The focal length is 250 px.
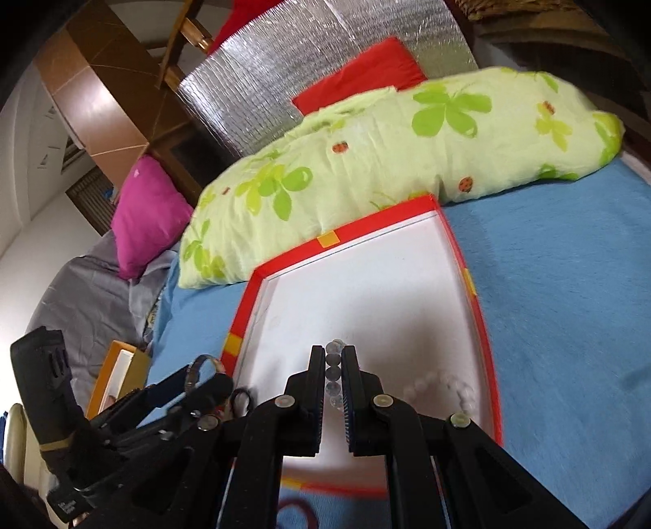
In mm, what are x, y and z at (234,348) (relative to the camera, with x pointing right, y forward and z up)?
(-118, 289, -76)

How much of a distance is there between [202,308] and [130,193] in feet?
2.00

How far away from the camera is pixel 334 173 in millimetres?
263

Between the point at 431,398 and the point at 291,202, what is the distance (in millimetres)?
264

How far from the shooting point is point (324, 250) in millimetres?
322

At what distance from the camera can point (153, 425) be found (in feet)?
0.34

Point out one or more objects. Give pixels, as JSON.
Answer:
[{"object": "white bead bracelet", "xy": [442, 387]}]

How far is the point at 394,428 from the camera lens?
0.07m

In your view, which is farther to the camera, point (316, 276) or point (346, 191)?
point (316, 276)

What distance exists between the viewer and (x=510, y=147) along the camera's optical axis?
18.1 centimetres

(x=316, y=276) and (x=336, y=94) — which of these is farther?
(x=336, y=94)

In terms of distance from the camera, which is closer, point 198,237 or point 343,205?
point 343,205

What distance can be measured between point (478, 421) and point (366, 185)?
0.801 feet

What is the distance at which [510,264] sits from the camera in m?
0.18

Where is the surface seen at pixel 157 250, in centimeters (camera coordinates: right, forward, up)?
(-57.9, 69.2, 12.4)

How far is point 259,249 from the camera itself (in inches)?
13.77

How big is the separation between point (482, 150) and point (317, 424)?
27.5 cm

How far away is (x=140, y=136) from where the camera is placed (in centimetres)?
59.5
